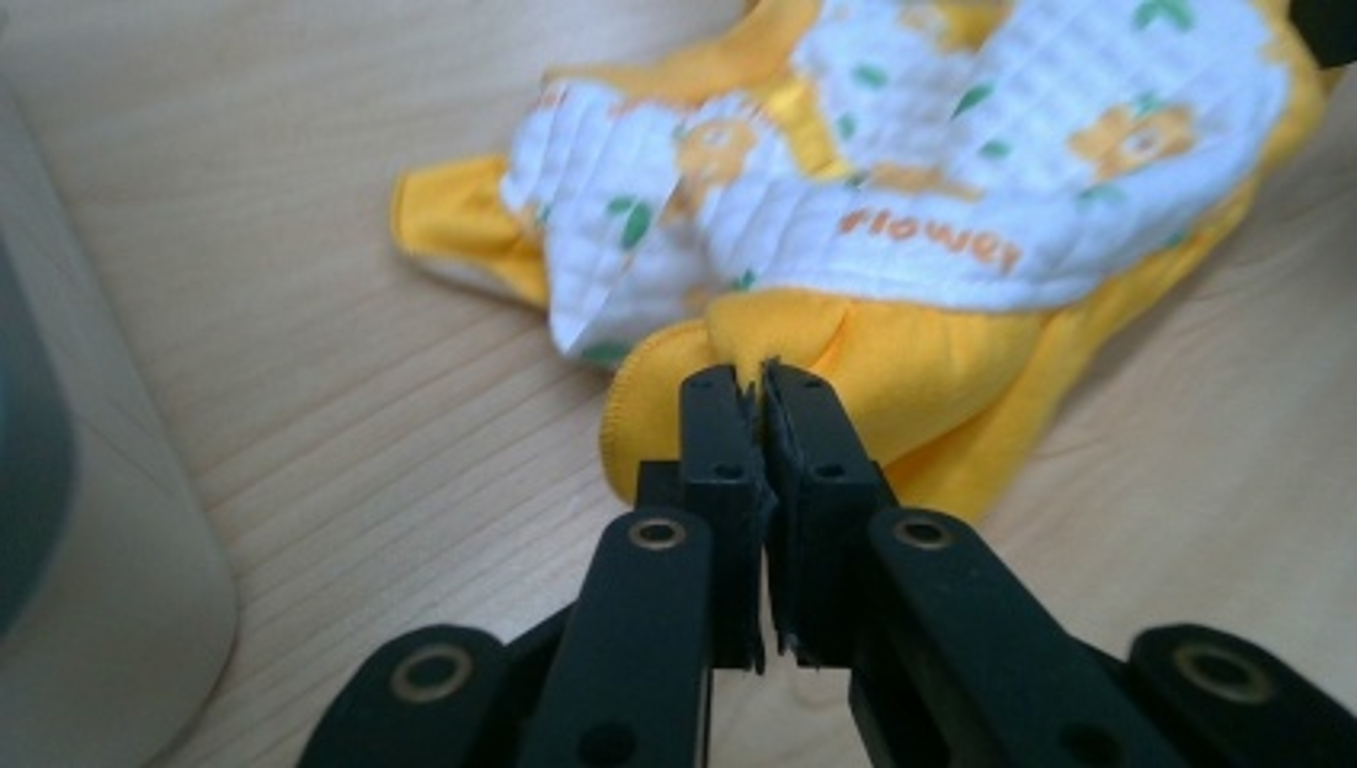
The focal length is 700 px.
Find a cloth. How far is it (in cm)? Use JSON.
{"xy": [900, 184], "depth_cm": 17.6}
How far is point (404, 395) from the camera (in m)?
0.19
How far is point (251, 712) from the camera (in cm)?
14.9
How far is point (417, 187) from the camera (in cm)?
21.3
